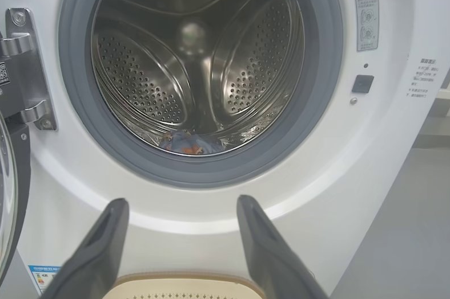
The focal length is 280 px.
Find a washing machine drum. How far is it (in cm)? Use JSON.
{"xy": [215, 33], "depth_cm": 61.8}
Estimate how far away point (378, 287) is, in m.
0.61
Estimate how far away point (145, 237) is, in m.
0.44
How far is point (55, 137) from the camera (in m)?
0.37
